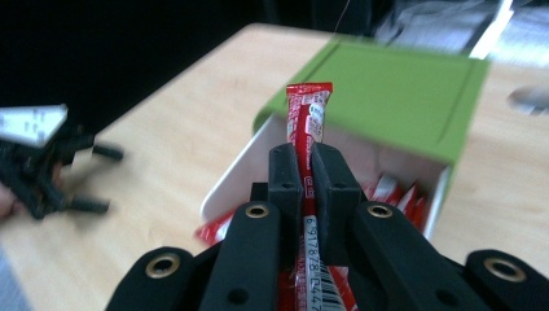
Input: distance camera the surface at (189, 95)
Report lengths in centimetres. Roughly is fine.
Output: 52 cm.
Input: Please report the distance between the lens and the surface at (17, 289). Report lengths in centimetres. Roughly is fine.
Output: 31 cm.
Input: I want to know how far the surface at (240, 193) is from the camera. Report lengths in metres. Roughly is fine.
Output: 0.22 m.
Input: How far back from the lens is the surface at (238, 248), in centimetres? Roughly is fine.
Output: 6 cm.
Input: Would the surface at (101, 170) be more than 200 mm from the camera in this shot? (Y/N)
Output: Y.
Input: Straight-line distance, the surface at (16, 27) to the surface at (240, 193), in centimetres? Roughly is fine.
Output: 78 cm.
